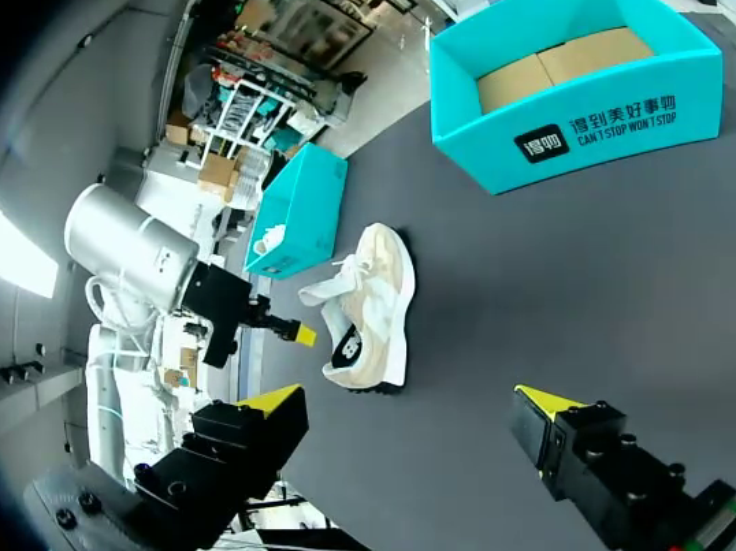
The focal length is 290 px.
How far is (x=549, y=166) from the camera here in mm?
291

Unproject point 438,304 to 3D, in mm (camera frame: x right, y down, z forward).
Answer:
(105, 43, 419)

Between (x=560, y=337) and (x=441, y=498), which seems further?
(x=441, y=498)

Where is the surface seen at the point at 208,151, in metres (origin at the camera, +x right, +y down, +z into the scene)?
(-2.692, -2.029, 3.900)

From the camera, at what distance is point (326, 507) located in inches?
20.76

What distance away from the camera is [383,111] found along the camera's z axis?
2.390m

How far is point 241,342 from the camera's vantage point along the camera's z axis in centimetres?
134.6

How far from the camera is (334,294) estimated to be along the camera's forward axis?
0.417 m

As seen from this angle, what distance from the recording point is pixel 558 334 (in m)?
0.267

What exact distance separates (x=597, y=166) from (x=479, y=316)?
0.261m

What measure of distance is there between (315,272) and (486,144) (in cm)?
58.0

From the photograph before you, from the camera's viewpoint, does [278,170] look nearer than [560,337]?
No

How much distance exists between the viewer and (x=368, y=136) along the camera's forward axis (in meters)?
2.462

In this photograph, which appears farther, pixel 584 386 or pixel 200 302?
pixel 200 302

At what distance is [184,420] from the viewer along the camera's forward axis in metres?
3.527

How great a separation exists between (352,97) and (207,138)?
8.047 ft

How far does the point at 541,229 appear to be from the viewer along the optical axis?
0.313 metres

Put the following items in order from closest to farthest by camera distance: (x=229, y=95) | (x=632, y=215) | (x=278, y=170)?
(x=632, y=215), (x=278, y=170), (x=229, y=95)

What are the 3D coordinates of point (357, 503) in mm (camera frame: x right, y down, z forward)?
(-41, 462, 451)

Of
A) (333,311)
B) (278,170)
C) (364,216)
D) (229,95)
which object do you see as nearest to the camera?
(333,311)

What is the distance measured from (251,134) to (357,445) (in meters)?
4.362

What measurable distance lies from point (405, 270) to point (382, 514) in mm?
456

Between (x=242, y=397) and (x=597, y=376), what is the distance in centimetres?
138.4
